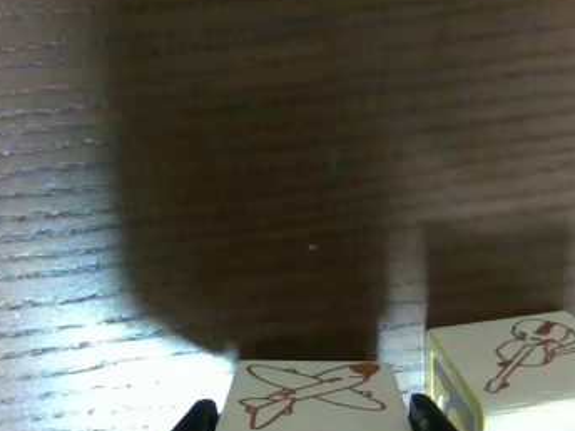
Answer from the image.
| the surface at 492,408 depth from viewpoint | 3 inches. |
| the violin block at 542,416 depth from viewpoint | 3 inches. |
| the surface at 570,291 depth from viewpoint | 4 inches. |
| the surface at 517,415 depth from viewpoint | 3 inches. |
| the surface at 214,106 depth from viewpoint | 4 inches. |
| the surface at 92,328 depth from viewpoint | 4 inches. |
